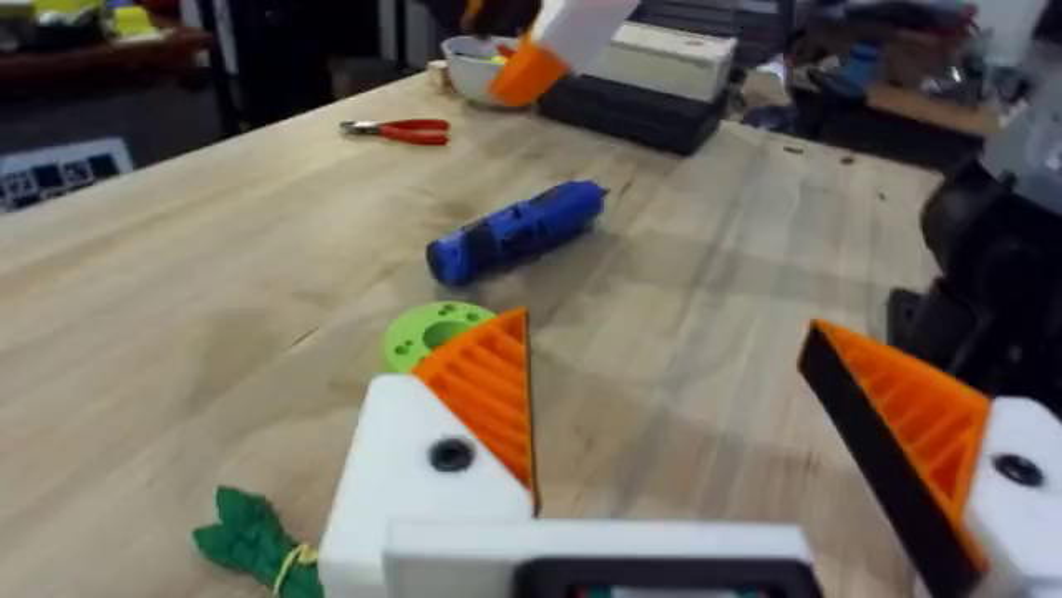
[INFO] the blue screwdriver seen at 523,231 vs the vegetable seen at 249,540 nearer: vegetable
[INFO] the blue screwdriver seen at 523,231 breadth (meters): 0.051
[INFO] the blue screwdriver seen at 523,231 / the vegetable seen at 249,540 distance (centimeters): 31.8
